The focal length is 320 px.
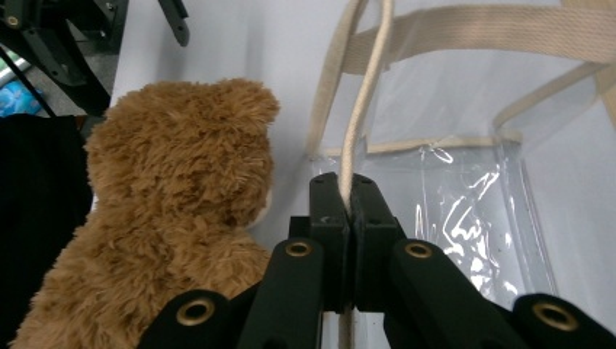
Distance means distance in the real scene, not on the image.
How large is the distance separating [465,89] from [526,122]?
0.214 feet

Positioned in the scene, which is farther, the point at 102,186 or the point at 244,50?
the point at 244,50

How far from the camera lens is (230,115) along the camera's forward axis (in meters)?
0.206

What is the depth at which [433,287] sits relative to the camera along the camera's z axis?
0.059 meters

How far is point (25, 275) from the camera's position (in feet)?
1.114

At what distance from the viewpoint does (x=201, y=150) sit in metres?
0.192

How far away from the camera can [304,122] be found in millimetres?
323

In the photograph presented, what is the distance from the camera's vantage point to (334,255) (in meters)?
0.078

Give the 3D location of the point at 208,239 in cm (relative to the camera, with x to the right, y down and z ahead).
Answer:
(-5.6, 3.7, 17.9)

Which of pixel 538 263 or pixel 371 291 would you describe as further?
pixel 538 263

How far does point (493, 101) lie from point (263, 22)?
266 millimetres

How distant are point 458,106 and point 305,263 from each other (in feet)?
0.993

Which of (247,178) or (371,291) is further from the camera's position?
(247,178)

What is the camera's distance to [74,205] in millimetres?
387

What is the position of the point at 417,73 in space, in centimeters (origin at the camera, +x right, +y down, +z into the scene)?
(11.6, -10.6, 33.1)

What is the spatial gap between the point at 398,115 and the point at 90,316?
0.287 m

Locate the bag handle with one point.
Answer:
[361,93]

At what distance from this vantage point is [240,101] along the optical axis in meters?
0.212
